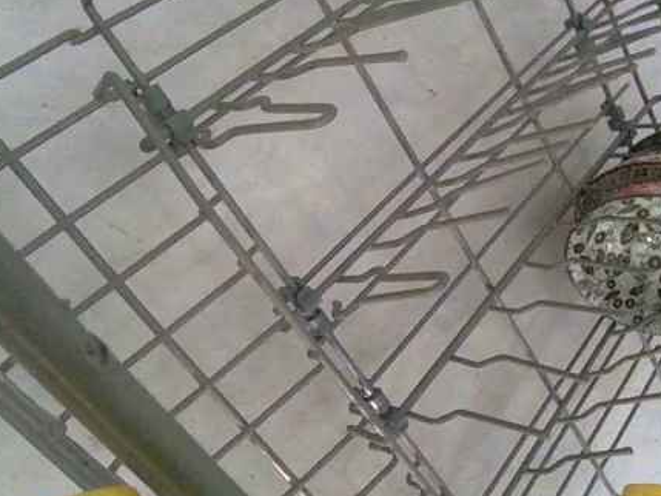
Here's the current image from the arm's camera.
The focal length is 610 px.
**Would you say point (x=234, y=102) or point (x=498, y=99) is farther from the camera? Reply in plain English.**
Point (x=498, y=99) is further.

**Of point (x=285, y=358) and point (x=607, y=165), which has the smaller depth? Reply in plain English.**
That's point (x=285, y=358).

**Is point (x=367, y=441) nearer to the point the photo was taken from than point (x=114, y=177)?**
no

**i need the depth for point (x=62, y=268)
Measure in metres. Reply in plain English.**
About 0.280 metres.

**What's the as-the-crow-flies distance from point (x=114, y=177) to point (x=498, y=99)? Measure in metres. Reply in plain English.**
~0.279 metres

